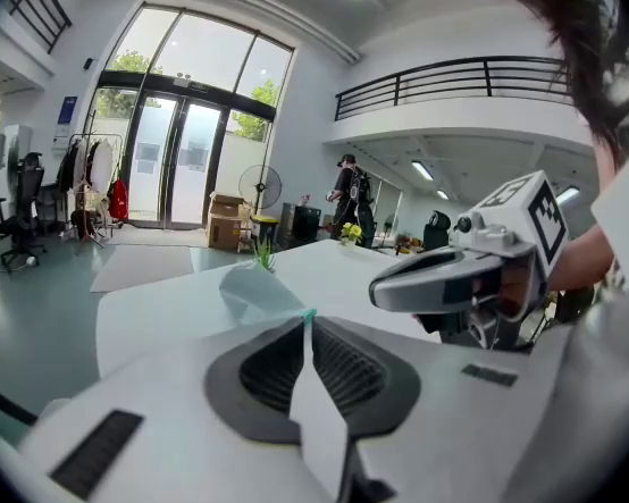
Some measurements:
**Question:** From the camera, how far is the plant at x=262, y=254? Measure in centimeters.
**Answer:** 39.9 centimeters.

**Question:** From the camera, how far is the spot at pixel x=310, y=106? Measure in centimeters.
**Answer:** 285.6 centimeters.

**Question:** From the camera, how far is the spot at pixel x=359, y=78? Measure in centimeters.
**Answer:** 259.9 centimeters.

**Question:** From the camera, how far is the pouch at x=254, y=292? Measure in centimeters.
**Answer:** 30.8 centimeters.

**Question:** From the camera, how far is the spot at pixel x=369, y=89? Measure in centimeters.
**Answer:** 246.9 centimeters.

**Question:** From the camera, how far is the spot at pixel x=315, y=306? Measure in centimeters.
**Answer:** 39.8 centimeters.

